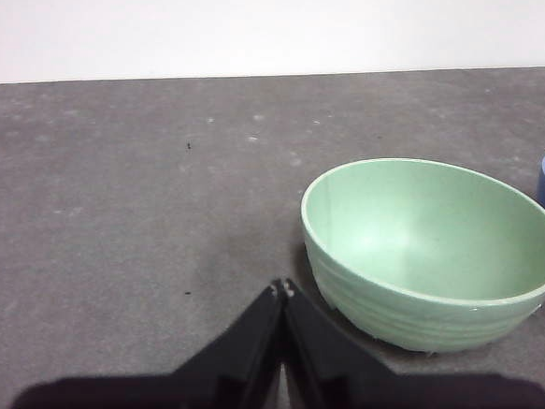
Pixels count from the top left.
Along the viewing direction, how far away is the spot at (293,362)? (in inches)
Looks like 3.9 in.
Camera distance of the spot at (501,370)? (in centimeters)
I'd estimate 24.9 cm.
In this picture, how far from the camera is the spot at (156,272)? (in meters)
Estimated at 0.318 m.
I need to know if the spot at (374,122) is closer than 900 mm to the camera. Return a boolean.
true
